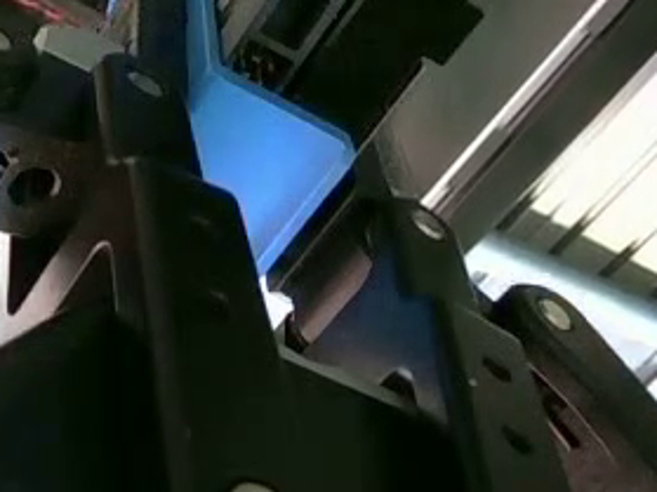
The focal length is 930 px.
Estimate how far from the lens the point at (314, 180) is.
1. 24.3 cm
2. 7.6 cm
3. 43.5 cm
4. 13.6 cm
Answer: 4.
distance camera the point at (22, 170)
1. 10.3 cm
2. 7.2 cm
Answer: 1.
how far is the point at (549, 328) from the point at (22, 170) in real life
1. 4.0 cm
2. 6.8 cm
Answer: 2.
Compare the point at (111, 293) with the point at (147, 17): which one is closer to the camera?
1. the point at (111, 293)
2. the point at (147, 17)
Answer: 1.
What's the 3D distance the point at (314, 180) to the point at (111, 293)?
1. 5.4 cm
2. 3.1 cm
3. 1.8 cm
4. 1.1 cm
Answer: 1.
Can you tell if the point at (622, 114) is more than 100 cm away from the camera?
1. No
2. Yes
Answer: 1.
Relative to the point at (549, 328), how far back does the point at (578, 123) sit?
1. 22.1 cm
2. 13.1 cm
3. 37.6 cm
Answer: 1.
